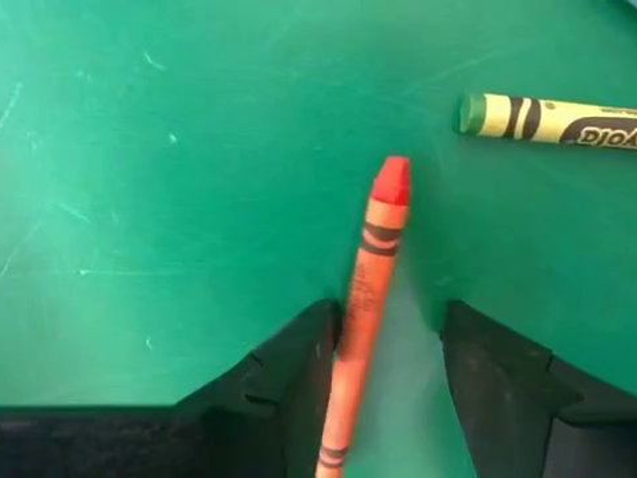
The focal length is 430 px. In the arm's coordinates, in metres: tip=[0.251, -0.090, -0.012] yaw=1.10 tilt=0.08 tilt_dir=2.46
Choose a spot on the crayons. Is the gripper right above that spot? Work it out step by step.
Crayons: at (364, 278)
Where the gripper would land: (387, 318)
Gap right in the picture: about -0.006 m
Gap up in the picture: about 0.015 m
Picture right, in the arm's axes = (cos(yaw), sin(yaw)) = (cos(1.10), sin(1.10)) = (0.454, 0.891)
Picture up, in the arm's axes = (-sin(yaw), cos(yaw)) = (-0.891, 0.454)
Move = gap right * picture right + gap up * picture up = -0.006 * (0.454, 0.891) + 0.015 * (-0.891, 0.454) = (-0.016, 0.001) m
Target = tip + move = (0.251, -0.090) + (-0.016, 0.001) = (0.235, -0.089) m
Length of the move = sqrt((-0.016)^2 + 0.001^2) = 0.016 m
Lined up (within 0.02 m)? 0.016 < 0.02, so yes
